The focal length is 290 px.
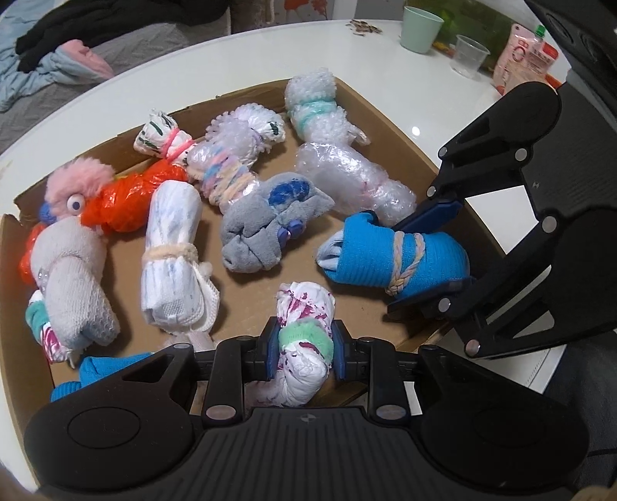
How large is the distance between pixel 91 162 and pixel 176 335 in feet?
0.495

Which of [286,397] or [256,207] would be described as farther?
[256,207]

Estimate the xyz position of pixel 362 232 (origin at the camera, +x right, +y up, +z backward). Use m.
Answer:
(0.028, 0.015, -0.154)

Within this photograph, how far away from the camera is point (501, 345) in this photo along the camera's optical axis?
0.095 meters

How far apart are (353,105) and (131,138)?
7.01 inches

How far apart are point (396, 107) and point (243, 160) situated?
0.209 m

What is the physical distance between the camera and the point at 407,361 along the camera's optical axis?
9.2 cm

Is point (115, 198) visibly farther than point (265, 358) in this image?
Yes

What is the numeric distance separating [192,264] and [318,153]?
10.7cm

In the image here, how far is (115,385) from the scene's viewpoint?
61 millimetres

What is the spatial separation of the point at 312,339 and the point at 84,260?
143 millimetres

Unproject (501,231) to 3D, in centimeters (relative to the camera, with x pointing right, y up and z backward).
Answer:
(17.8, 2.7, -22.5)

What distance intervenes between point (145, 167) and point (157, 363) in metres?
0.191

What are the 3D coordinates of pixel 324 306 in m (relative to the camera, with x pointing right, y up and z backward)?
(0.007, -0.021, -0.134)

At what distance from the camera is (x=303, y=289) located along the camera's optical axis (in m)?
0.138

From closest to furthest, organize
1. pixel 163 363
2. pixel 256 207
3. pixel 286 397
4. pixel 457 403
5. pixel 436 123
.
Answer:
pixel 457 403 → pixel 163 363 → pixel 286 397 → pixel 256 207 → pixel 436 123

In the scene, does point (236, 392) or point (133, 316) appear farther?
point (133, 316)

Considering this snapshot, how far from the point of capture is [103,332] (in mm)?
126

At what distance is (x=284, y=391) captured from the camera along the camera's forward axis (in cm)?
11.0

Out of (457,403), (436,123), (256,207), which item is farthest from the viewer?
(436,123)

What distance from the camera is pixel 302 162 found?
0.189 m

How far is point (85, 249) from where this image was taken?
0.140 meters

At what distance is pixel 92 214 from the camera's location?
15.4 centimetres
